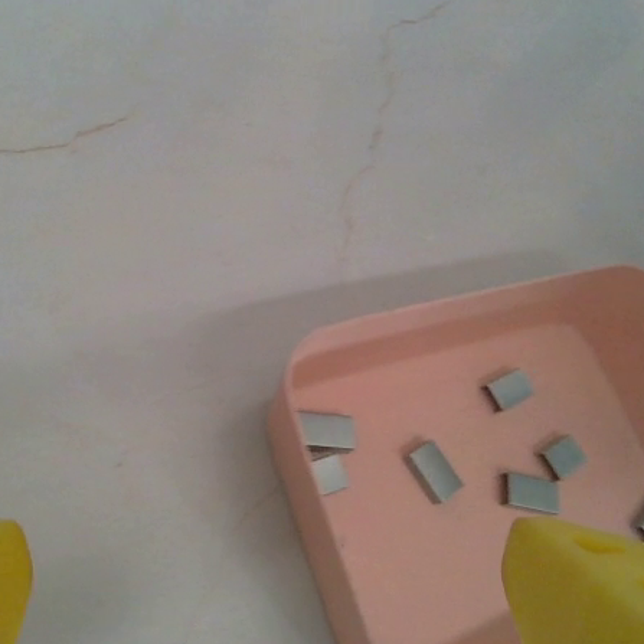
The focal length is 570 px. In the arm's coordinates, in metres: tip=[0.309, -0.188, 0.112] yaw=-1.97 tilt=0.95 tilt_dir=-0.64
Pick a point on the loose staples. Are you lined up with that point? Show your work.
Loose staples: at (432, 470)
Going straight down, the gripper lands at: (174, 581)
Error right in the image ≈ 0.092 m
Error up in the image ≈ 0.038 m
Image right, in the arm's axes = (cos(yaw), sin(yaw)) = (cos(-1.97), sin(-1.97)) = (-0.389, -0.921)
Image up, in the arm's axes = (-sin(yaw), cos(yaw)) = (0.921, -0.389)
Move = error right · image right + error up · image up = 0.092 · (-0.389, -0.921) + 0.038 · (0.921, -0.389) = (-0.001, -0.100) m
New position = tip + move = (0.309, -0.188) + (-0.001, -0.100) = (0.308, -0.288) m
Distance to move = √((-0.001)² + (-0.100)²) = 0.100 m
Lined up (within 0.02 m)? 0.100 ≥ 0.02, so no
